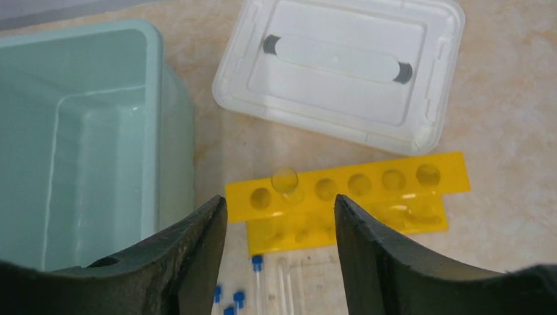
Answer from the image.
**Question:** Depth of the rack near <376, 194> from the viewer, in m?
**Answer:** 0.289 metres

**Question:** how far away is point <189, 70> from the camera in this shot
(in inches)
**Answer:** 17.7 inches

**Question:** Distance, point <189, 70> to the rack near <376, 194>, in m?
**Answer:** 0.313 metres

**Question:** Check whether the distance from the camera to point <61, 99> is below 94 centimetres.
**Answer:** yes

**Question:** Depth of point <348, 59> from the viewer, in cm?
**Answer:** 41.3 centimetres

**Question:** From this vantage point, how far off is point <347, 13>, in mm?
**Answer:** 428 millimetres

